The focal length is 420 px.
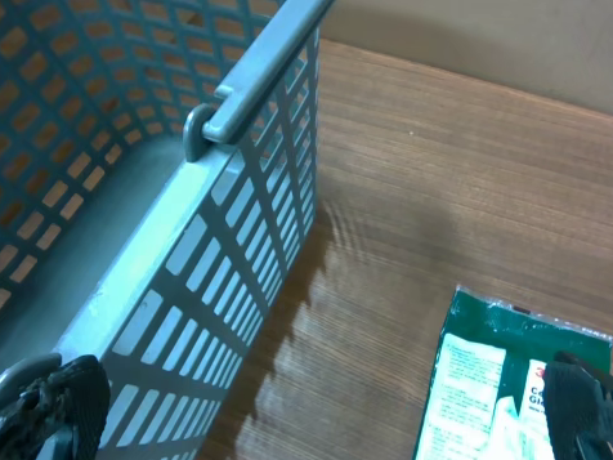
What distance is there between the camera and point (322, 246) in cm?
42.8

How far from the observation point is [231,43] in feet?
1.035

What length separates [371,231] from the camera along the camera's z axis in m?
0.429

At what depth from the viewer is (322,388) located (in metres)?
0.366

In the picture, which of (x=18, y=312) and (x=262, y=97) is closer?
(x=262, y=97)

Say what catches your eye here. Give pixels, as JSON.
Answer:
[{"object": "blue-grey mesh basket", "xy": [107, 191]}]

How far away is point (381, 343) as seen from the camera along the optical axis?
0.376 m

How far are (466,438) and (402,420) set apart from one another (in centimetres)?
5.2

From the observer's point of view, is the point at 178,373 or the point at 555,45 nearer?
the point at 178,373

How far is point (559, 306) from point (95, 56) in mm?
478

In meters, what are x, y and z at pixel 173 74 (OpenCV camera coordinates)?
(-0.121, -0.142, 0.386)

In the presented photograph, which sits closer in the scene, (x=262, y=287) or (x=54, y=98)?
(x=262, y=287)

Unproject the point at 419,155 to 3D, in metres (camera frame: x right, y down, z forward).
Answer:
(0.127, -0.084, 0.464)

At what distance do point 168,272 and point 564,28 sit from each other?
0.461m

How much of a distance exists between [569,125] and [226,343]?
43.7 cm

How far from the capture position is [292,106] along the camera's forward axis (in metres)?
0.244

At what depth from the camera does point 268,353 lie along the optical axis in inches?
15.19

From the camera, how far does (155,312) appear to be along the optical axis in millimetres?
167
